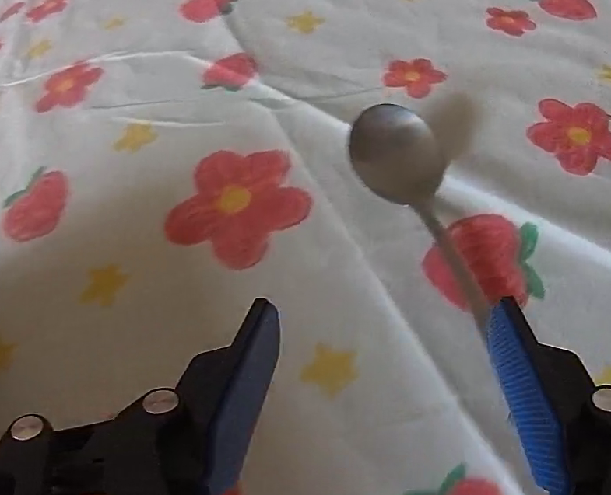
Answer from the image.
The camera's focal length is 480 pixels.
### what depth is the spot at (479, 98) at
0.240 metres or so.

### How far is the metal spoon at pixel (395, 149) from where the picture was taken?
Maybe 0.213 metres.

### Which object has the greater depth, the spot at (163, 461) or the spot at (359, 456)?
Looks like the spot at (359, 456).

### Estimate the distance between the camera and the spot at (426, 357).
Around 0.175 metres.

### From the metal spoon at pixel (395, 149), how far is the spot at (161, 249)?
The distance is about 0.118 metres.

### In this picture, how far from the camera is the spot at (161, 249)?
It's about 0.218 metres away.

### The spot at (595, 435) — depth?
The camera is 0.068 metres from the spot at (595, 435).

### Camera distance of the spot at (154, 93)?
The depth is 0.278 metres.

